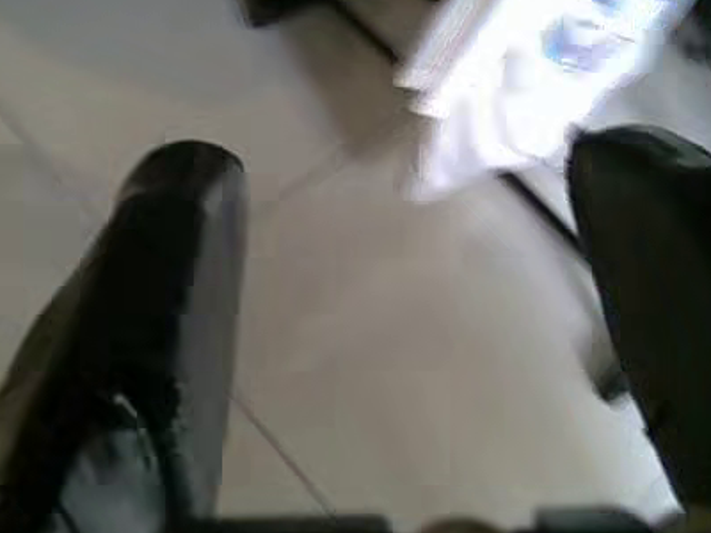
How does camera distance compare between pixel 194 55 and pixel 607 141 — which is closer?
pixel 607 141

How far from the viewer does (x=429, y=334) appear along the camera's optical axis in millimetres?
813

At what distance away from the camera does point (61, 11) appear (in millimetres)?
889

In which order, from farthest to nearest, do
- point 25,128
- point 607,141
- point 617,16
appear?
point 25,128 > point 617,16 > point 607,141

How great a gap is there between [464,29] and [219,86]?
466mm

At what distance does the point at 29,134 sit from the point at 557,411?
2.221 ft

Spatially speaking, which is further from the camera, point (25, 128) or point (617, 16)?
point (25, 128)

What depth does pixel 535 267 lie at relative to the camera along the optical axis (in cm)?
87.3

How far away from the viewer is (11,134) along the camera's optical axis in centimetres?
81.3

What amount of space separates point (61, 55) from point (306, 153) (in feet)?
1.075

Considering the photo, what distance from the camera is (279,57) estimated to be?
0.922 meters

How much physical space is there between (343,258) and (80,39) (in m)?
0.433

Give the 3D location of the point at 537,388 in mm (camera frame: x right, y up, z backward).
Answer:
(202, -134, -813)

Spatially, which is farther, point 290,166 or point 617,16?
point 290,166

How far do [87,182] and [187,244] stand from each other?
0.788 m

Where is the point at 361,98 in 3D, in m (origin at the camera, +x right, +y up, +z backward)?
(0.008, 0.218, -0.922)

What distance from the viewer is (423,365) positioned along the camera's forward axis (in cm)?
79.7

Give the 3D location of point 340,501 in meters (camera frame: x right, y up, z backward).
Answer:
(-0.015, -0.229, -0.717)

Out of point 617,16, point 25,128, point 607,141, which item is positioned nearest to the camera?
point 607,141

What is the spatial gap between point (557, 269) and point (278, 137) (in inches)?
14.77

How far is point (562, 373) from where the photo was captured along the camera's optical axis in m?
0.826

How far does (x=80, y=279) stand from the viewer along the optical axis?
2.99 inches

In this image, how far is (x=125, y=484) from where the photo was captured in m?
0.063
